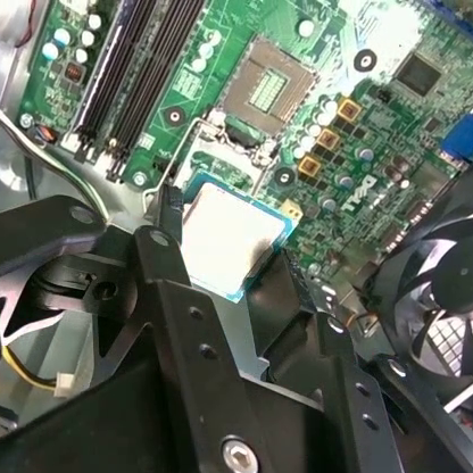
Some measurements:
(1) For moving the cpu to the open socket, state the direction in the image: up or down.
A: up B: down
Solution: A
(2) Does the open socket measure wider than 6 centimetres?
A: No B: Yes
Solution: A
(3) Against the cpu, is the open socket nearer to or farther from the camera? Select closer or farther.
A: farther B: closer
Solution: A
